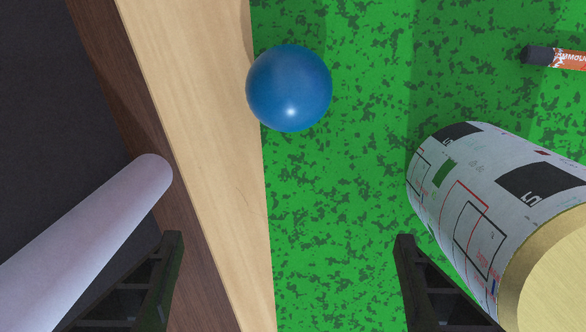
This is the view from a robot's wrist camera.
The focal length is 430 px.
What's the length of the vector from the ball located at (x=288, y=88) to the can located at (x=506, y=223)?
10.2 cm
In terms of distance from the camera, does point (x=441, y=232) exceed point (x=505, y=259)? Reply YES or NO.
YES
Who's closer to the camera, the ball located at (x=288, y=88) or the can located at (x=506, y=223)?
The can
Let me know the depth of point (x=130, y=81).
85.2 cm
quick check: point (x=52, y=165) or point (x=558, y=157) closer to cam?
Point (x=558, y=157)
